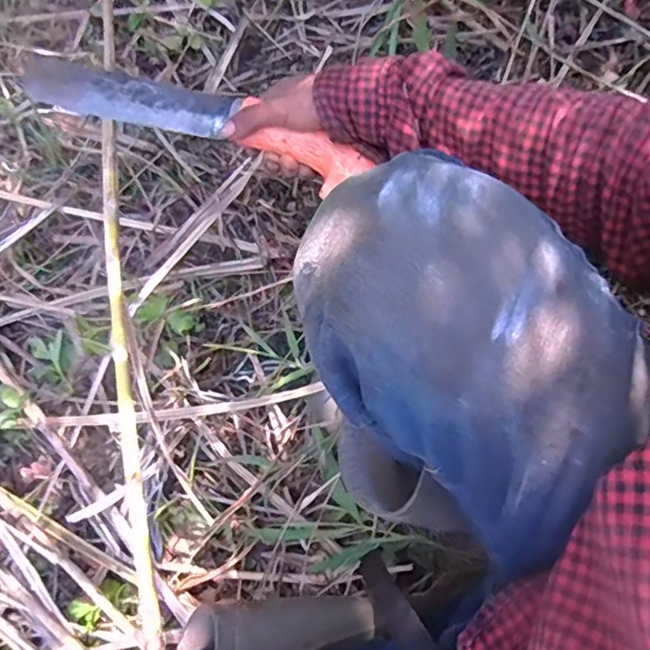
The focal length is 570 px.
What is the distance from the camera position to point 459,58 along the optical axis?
0.742m

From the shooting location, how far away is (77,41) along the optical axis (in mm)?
815

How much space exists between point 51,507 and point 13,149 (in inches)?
19.44

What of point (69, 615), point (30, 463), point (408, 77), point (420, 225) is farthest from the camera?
point (30, 463)

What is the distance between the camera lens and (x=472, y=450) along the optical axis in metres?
0.253

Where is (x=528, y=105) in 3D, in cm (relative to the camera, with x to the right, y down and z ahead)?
(12.9, -14.0, 36.0)

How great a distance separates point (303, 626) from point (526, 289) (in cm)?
32.1

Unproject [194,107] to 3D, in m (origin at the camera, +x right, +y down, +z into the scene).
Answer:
(-0.115, -0.193, 0.501)

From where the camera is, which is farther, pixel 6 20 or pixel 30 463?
pixel 6 20

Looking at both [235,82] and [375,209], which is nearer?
[375,209]

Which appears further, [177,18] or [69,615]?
[177,18]

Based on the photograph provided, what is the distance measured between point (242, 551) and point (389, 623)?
0.290 meters

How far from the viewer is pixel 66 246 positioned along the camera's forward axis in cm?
78.2

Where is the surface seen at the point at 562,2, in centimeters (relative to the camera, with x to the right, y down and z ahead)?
(30.9, -41.9, 73.6)

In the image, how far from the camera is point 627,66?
66.4 centimetres

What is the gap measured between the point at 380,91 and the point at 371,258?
0.242m

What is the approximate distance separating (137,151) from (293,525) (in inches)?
21.24

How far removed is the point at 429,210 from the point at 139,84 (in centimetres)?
42.4

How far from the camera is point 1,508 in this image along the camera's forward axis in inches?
25.72

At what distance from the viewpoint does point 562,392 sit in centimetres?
23.2

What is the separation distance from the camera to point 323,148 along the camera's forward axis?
0.445 meters

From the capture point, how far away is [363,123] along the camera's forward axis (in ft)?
1.356

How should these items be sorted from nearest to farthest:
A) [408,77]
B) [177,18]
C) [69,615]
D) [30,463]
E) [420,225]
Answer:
[420,225] < [408,77] < [69,615] < [30,463] < [177,18]
